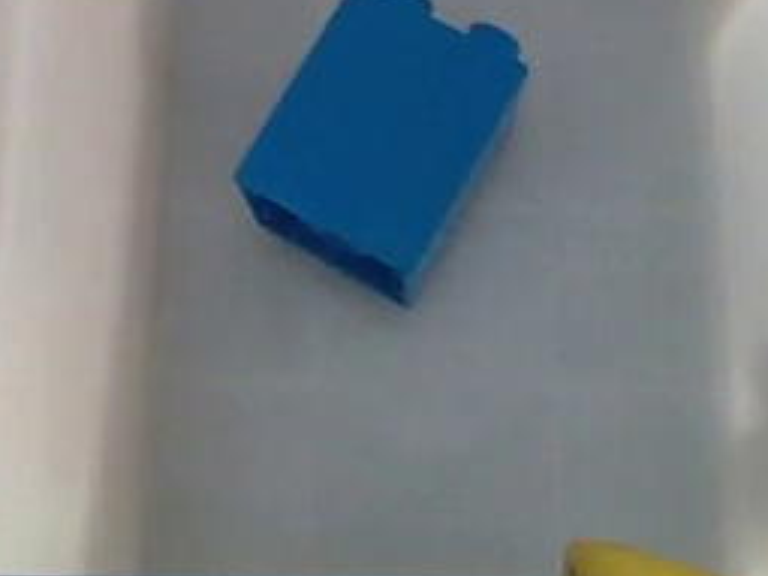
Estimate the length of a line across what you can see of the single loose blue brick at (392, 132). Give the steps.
True size ≈ 3.3 cm
Endpoints: (294, 77), (475, 179)
Apparent size = sqrt((475 - 294)^2 + (179 - 77)^2) = 208 px
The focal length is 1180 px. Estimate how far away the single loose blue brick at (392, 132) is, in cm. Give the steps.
Depth = focal length * true size / apparent size = 1180 * 3.3 / 208 = 18.7 cm
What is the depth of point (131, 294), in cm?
19.9
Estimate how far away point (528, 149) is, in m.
0.21
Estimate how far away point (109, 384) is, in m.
0.18
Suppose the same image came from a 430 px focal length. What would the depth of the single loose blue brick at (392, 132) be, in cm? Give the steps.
Depth = focal length * true size / apparent size = 430 * 3.3 / 208 = 6.8 cm
